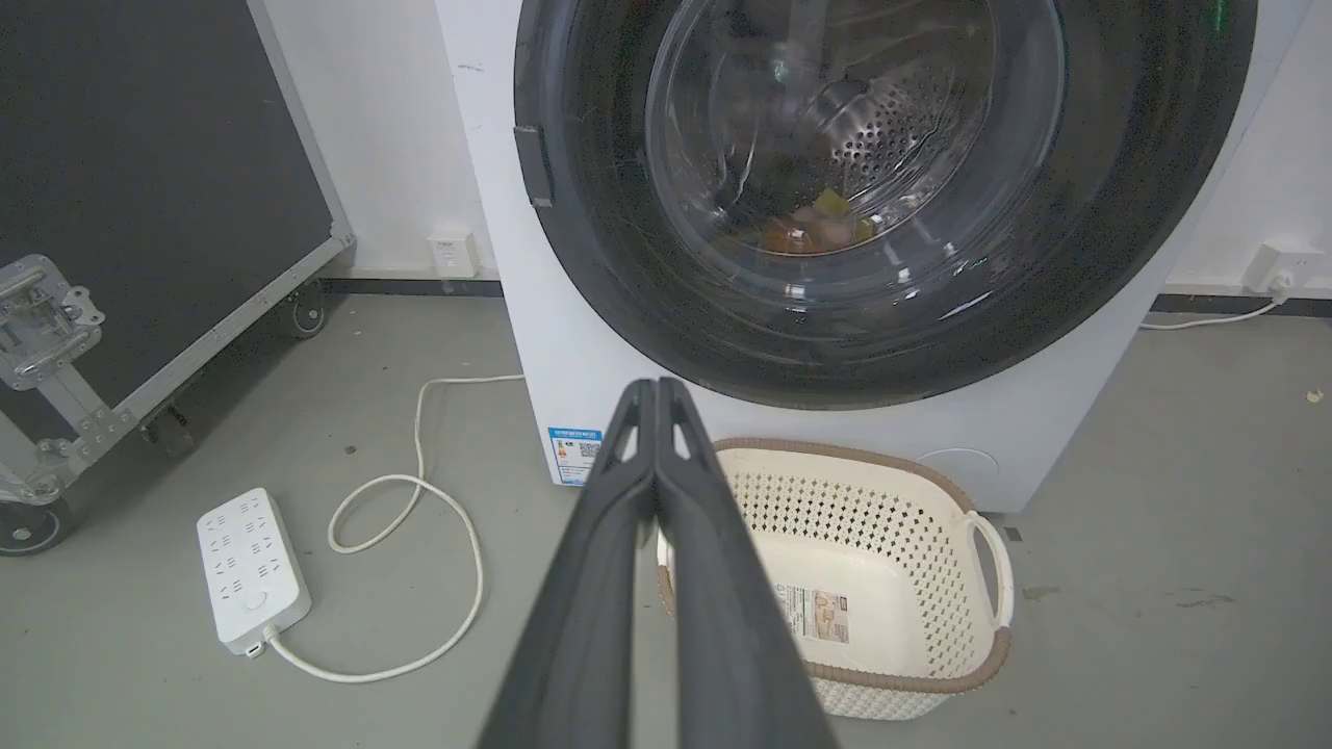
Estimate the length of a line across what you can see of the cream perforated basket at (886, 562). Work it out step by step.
Actual size ~ 25.5 cm
Edge pixels: (839, 449), (944, 700)
Size in the image = sqrt((944 - 839)**2 + (700 - 449)**2) = 272 px
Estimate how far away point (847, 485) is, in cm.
58.8
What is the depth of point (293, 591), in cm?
60.8
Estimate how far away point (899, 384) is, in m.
0.470
